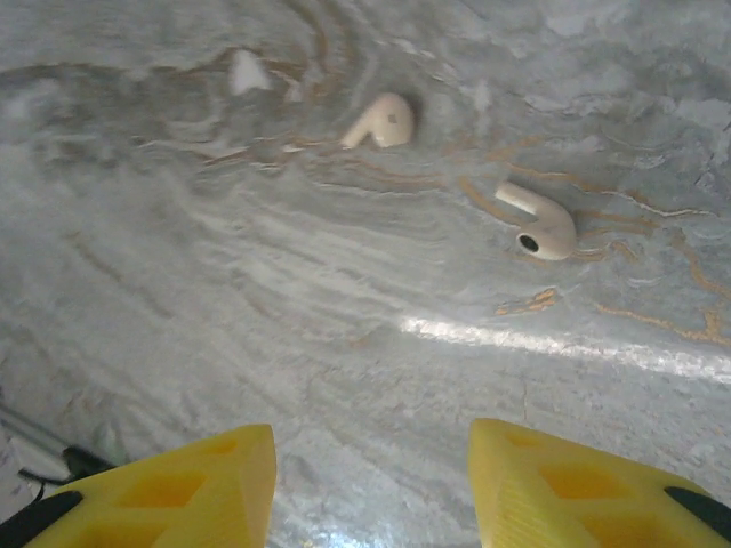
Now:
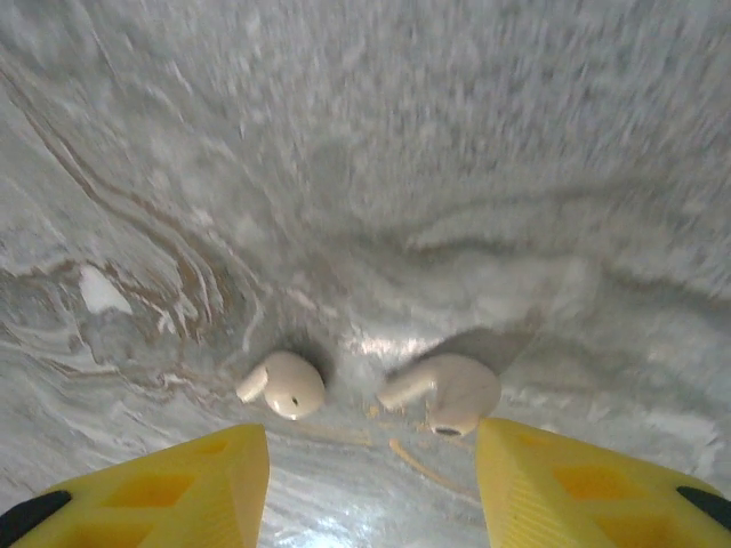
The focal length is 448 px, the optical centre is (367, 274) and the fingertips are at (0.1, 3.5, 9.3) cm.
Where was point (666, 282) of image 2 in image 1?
out of view
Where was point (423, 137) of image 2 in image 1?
out of view
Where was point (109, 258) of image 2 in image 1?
[260, 39]
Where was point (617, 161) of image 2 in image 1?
out of view
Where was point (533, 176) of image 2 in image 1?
out of view
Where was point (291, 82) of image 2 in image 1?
out of view
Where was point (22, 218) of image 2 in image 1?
[200, 16]
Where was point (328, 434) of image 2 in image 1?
[408, 180]
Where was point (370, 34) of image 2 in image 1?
out of view
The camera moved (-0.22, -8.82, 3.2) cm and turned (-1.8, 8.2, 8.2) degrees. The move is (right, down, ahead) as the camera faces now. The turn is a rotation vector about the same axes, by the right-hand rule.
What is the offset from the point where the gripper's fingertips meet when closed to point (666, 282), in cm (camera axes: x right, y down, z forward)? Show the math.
In image 1: out of view, so can't triangulate
Depth by eye ≈ 8.2 cm
Right of the camera = (x − centre x) × depth ÷ focal length = (666 − 367) × 8.2 ÷ 448 = 5.5 cm
Down from the camera = (y − centre y) × depth ÷ focal length = (282 − 274) × 8.2 ÷ 448 = 0.1 cm
Offset = (right, down, depth) − fingertips = (5.5, 0.1, 8.2) − (0.1, 3.5, 9.3) = (5.4, -3.4, -1.1) cm
If I closed now, would that point be between the fingertips? no
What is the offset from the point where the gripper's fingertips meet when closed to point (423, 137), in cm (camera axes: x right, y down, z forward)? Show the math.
In image 1: out of view, so can't triangulate
Depth by eye ≈ 8.8 cm
Right of the camera = (x − centre x) × depth ÷ focal length = (423 − 367) × 8.8 ÷ 448 = 1.1 cm
Down from the camera = (y − centre y) × depth ÷ focal length = (137 − 274) × 8.8 ÷ 448 = -2.7 cm
Offset = (right, down, depth) − fingertips = (1.1, -2.7, 8.8) − (0.1, 3.5, 9.3) = (1.0, -6.2, -0.5) cm
If I closed now, would that point be between the fingertips? no
